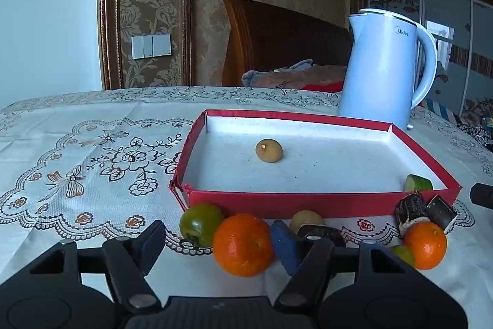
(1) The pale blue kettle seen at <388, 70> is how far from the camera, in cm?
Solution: About 35.4 centimeters.
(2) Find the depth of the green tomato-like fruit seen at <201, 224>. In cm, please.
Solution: About 18.0 centimeters.
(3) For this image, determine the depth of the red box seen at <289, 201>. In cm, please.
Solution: About 20.3 centimeters.
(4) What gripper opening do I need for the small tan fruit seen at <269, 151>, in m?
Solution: About 0.034 meters.
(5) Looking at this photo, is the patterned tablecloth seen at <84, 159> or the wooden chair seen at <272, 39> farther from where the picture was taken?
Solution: The wooden chair.
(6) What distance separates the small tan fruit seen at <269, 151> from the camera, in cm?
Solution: About 29.6 centimeters.
